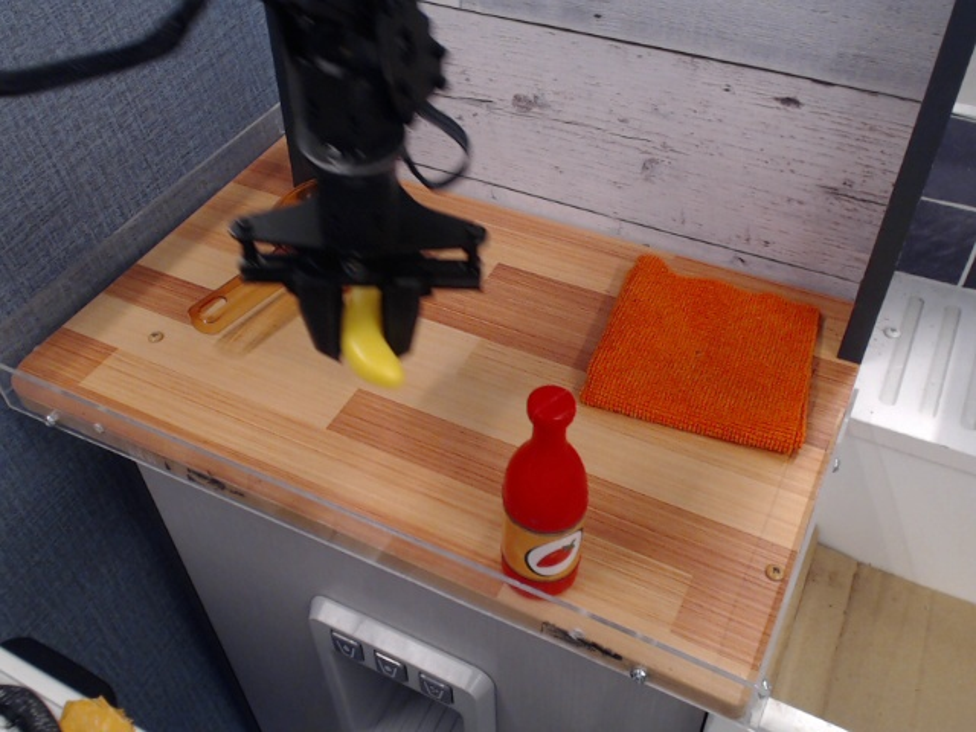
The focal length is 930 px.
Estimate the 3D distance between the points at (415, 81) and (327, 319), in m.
0.117
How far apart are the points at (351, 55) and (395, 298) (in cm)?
10.6
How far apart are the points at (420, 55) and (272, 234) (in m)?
0.098
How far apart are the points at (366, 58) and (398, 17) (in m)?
0.026
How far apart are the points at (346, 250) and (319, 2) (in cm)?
12.6
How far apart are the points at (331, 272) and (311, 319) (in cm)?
2.3
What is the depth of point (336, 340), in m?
0.410
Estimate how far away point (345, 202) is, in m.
0.352
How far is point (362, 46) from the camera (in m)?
0.320
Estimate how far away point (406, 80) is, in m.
0.315
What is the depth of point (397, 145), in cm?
33.9
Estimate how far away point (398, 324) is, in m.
0.400
